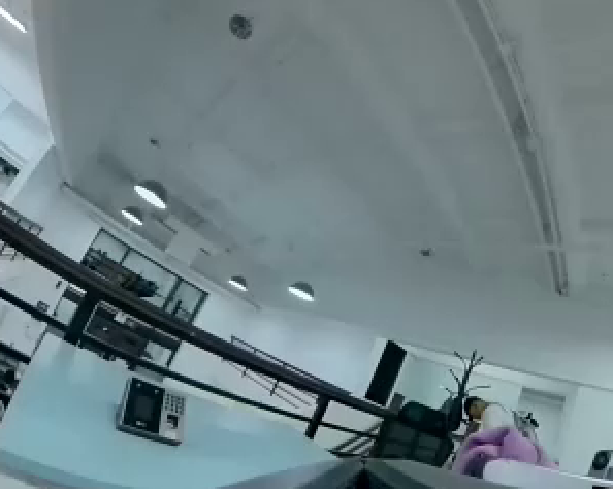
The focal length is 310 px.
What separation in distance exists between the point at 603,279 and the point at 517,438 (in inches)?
178.15

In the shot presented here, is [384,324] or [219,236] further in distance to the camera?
[219,236]

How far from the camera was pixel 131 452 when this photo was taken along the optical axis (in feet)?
1.844

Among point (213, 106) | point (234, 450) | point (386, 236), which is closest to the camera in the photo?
point (234, 450)

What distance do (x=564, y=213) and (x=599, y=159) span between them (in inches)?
29.82

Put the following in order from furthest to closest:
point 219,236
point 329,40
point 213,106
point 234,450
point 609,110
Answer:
point 219,236 > point 213,106 > point 329,40 > point 609,110 > point 234,450

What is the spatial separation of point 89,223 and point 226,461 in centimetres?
704.7

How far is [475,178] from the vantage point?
2.975m

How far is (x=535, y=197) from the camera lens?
2.613 metres

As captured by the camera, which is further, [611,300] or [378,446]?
[611,300]

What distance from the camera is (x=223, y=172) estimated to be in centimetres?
484.3

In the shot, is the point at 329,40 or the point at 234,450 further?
the point at 329,40

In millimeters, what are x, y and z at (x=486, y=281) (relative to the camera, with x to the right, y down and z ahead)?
(2810, 526, 4361)

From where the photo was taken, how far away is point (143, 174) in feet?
17.746

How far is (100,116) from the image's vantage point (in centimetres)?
432.6

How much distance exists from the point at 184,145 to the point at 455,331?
4904 mm

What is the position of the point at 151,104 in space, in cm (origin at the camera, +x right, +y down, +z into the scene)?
(-206.4, -187.6, 398.5)

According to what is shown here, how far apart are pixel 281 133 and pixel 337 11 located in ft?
5.294

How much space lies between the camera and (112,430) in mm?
609

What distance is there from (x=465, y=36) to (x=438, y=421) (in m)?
2.780

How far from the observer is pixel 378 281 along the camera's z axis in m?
5.336

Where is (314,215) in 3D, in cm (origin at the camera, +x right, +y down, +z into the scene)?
(11.9, -44.4, 482.6)

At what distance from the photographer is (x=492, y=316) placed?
4056 millimetres
